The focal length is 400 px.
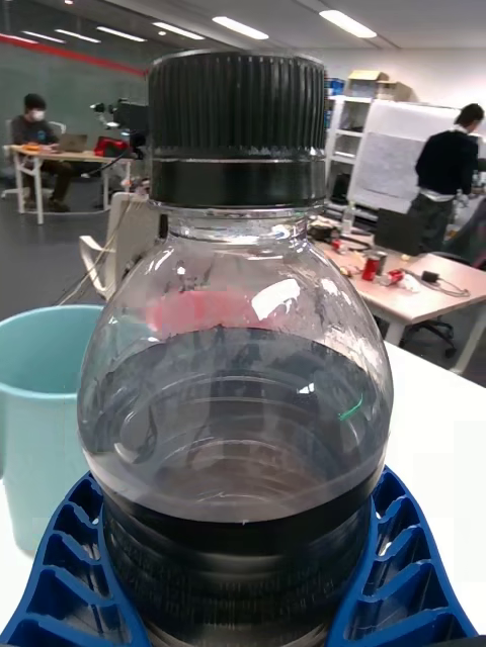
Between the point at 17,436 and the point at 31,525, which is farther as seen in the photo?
the point at 31,525

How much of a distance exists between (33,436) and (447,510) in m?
0.512

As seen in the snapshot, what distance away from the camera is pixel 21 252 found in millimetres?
3491

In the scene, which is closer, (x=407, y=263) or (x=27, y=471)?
(x=27, y=471)

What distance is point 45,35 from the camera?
5.701 m

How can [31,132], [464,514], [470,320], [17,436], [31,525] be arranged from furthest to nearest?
[31,132] > [470,320] > [464,514] > [31,525] > [17,436]

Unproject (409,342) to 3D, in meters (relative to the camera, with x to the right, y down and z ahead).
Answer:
(1.278, 0.127, 3.000)

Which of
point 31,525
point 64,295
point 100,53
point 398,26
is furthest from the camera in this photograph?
point 100,53

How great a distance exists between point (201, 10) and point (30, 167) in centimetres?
407.6

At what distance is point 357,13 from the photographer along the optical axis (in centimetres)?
535.1

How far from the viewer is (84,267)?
3.364 meters

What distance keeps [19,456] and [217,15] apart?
7.783 metres

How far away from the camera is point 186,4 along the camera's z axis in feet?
19.575

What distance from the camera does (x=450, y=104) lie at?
19.531 feet

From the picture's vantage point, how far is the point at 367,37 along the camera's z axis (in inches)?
237.32

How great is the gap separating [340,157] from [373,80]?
123.5cm

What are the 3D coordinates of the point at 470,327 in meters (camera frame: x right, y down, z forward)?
(1.928, 0.013, 3.316)

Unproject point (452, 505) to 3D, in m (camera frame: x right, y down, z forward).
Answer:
(0.285, 0.244, 0.531)

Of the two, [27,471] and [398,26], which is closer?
[27,471]

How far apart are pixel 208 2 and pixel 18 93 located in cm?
310.0

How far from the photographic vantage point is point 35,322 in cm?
40.8

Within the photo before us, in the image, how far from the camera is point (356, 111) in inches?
262.34

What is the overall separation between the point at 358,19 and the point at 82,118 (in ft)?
14.365
